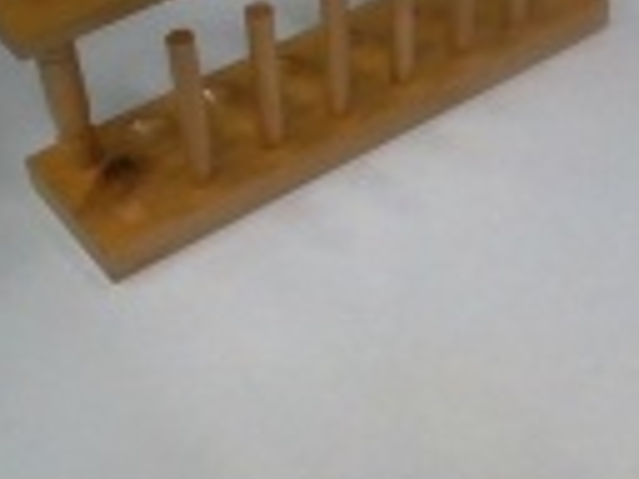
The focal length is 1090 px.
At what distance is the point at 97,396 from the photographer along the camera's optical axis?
0.333 m

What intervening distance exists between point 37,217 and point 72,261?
0.031 m

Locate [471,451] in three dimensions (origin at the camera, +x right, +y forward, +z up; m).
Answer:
(0.042, 0.308, -0.059)

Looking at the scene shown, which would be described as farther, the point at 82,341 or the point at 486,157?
the point at 486,157

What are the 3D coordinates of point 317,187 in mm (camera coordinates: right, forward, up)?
(-1, 399, 20)

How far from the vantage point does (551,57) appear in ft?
1.476

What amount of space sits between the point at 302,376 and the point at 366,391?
2.1 centimetres

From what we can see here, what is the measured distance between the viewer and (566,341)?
0.336 m

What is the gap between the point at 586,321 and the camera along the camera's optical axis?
1.123ft

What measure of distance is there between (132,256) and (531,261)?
0.133m

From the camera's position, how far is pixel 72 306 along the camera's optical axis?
36.3 centimetres

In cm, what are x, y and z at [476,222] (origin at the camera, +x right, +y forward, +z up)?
(5.4, 37.9, 0.6)

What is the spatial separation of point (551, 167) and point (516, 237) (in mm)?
40

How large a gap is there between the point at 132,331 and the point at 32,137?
123mm

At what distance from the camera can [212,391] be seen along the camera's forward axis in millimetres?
331

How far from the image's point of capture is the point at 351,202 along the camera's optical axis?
0.392 meters

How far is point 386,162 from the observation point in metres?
0.408

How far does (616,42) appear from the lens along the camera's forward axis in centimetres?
45.5

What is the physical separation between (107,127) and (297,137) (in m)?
0.074
